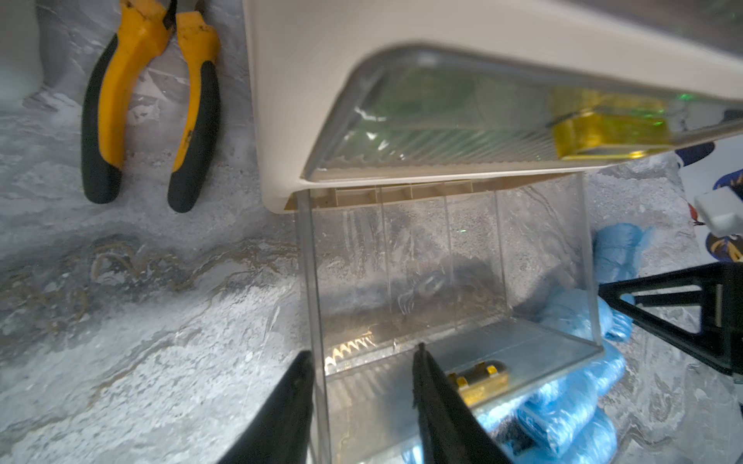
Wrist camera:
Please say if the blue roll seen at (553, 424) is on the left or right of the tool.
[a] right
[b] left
a
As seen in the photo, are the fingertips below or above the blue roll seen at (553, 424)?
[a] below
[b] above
b
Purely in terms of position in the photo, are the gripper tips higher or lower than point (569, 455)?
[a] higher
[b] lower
a
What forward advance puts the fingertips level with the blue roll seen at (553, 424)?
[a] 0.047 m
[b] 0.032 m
a
